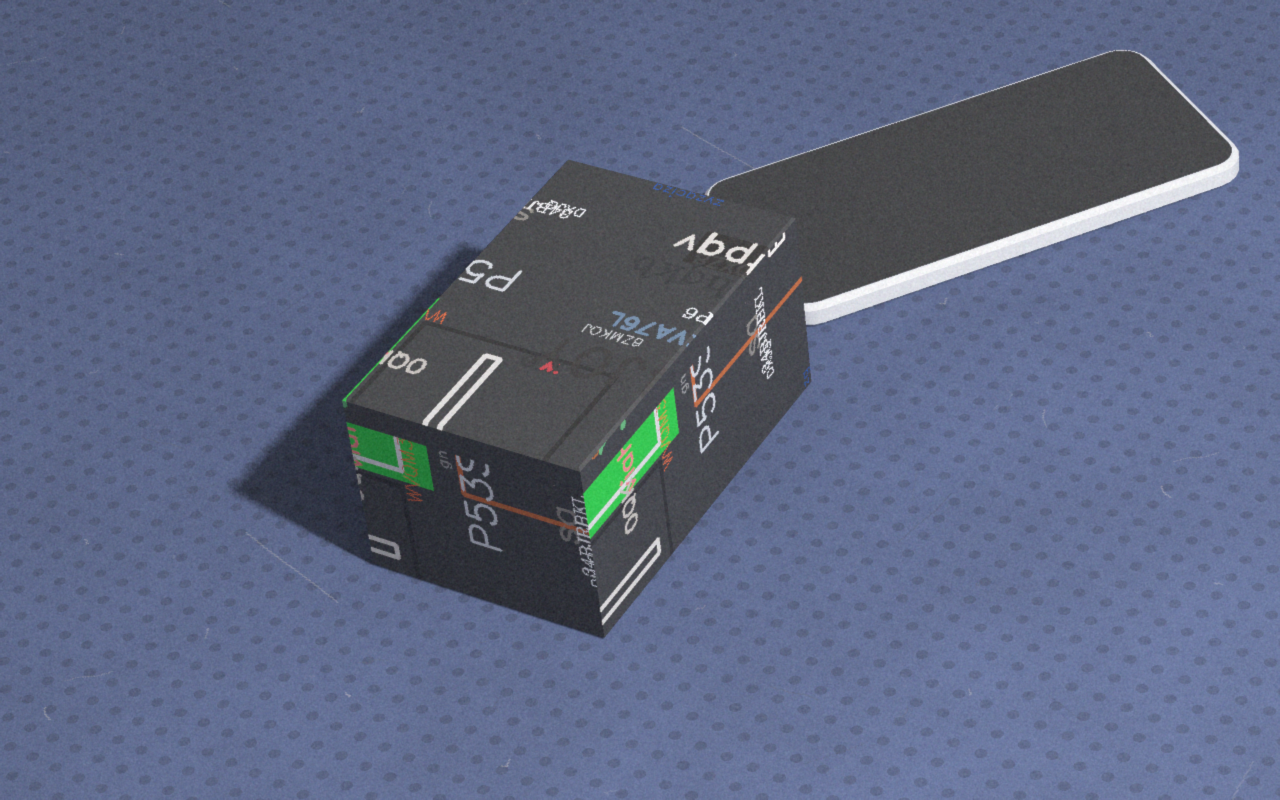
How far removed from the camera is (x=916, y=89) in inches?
48.53

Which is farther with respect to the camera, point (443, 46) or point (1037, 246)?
point (443, 46)

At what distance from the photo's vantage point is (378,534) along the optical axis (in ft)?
3.508

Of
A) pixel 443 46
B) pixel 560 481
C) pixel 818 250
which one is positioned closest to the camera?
pixel 560 481

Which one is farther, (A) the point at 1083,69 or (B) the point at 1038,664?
(A) the point at 1083,69

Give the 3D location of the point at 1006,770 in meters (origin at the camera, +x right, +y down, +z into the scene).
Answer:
(0.095, 0.096, 0.991)

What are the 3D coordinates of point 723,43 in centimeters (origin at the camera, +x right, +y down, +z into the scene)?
(2.7, -11.7, 126.4)

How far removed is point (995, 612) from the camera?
1.038 metres

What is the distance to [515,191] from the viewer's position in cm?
121.2

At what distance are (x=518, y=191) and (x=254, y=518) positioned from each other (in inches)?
6.52

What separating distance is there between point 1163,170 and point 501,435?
0.852ft

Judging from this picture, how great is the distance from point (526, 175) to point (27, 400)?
0.176 meters

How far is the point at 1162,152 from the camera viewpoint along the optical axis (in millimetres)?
1179

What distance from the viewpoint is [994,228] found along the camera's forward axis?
3.798 feet

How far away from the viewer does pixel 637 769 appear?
1.005 meters

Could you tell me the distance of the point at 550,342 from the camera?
1.050m

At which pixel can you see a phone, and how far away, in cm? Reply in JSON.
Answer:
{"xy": [987, 180], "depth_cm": 117.7}

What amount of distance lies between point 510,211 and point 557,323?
0.501ft
